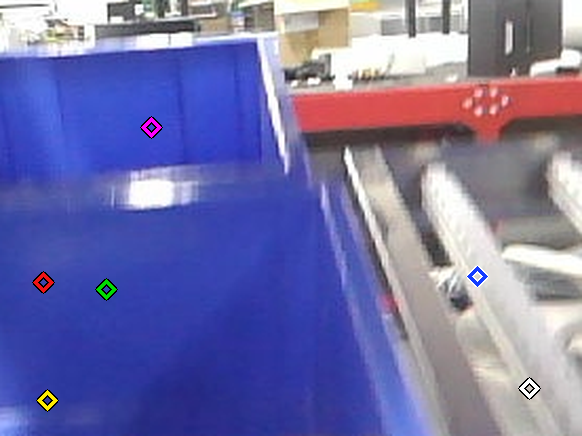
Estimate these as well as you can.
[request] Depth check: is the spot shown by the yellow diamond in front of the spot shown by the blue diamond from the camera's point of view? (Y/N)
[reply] Y
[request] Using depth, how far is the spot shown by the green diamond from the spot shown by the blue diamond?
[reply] about 417 millimetres
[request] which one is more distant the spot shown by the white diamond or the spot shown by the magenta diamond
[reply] the spot shown by the magenta diamond
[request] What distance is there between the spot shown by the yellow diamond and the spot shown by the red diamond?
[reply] about 95 millimetres
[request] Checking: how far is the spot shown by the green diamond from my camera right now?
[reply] about 723 millimetres
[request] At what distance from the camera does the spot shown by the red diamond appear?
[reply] about 718 millimetres
